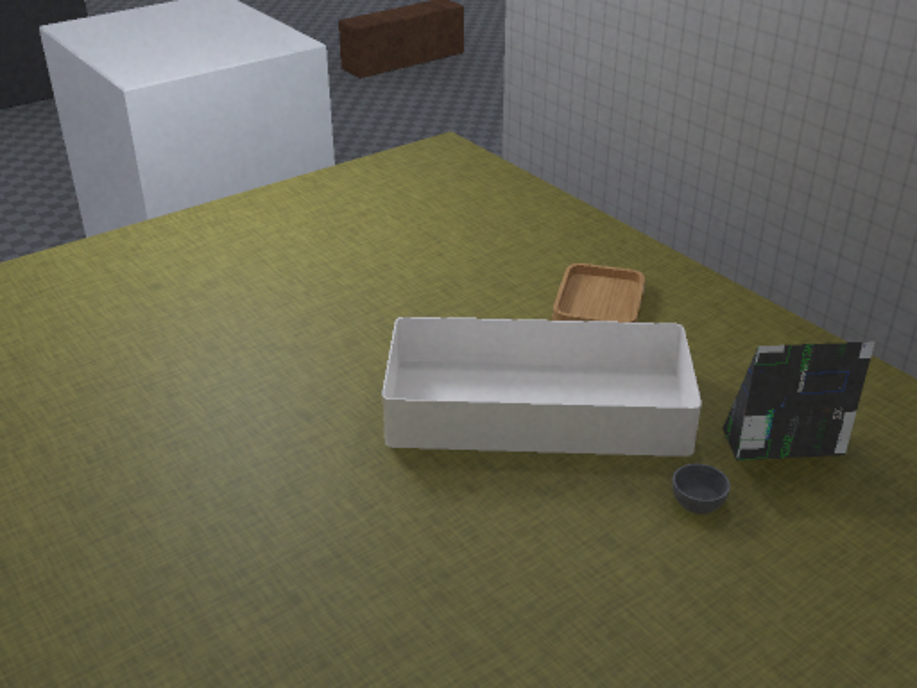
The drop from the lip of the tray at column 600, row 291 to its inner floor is 13 mm.
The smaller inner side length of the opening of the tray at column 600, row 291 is 93 mm.
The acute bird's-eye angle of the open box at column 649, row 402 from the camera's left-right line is 3 degrees.
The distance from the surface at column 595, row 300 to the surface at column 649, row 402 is 214 mm.
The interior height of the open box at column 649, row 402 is 62 mm.
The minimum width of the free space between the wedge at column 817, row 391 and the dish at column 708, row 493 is 52 mm.
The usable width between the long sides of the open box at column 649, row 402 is 155 mm.
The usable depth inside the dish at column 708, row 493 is 21 mm.
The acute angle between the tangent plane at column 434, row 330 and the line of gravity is 0 degrees.
